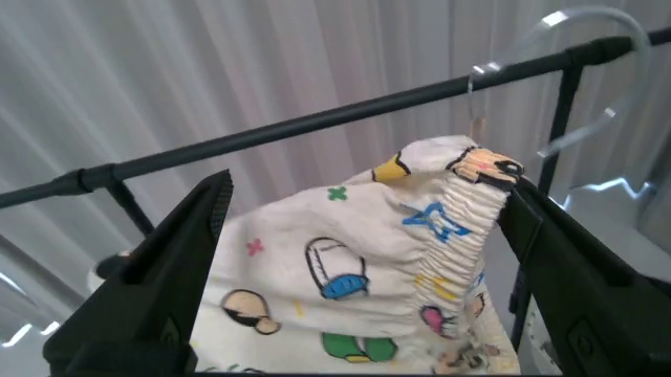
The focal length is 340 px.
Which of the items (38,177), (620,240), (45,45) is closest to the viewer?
(45,45)

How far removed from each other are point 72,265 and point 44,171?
1.573 ft

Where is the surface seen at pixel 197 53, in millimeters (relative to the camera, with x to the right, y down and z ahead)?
(-330, -343, 858)

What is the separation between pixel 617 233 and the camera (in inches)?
56.55

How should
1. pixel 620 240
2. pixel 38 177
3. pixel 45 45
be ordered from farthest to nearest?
pixel 620 240 > pixel 38 177 > pixel 45 45

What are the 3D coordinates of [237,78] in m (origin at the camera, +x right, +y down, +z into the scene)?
(-0.242, -0.298, 0.907)

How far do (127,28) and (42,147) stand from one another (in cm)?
47.6

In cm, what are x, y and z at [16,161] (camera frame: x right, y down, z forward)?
(-91.5, -8.3, 100.4)

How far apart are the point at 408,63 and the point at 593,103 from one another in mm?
657

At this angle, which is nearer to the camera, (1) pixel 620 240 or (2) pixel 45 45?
(2) pixel 45 45

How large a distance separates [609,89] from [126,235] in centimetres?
172.5

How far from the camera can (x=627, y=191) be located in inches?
56.99

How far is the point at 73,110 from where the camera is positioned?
3.027 feet

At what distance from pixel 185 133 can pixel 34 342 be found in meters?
1.405

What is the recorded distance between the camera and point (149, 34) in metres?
0.817

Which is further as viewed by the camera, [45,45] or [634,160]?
[634,160]

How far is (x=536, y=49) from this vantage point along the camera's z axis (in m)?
0.939

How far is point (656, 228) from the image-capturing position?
4.550ft

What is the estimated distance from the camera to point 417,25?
870 millimetres

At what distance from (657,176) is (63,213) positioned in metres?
2.252

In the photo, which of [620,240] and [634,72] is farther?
[620,240]

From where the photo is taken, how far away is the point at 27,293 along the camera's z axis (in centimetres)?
142.7

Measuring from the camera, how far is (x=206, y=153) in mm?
449
